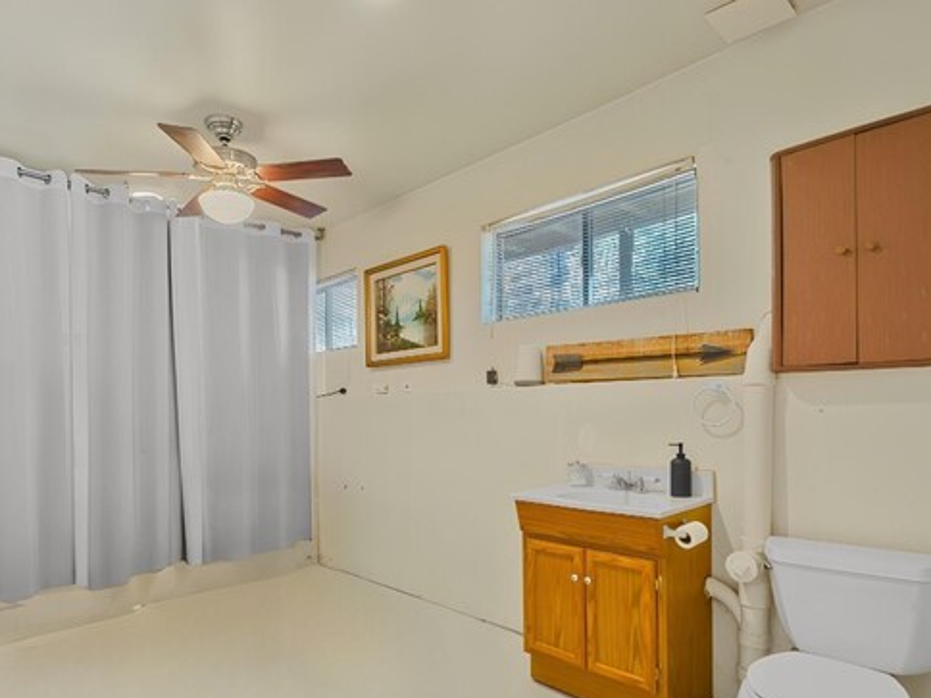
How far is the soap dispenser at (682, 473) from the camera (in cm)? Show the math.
Endpoints: (681, 442), (681, 498)
Physical span ≈ 23.4 cm
Span in the image = 498 - 442 = 56 px
Focal length ≈ 580 px
Depth = focal length · physical span / span in the image = 580 · 23.4 / 56 = 242.4 cm
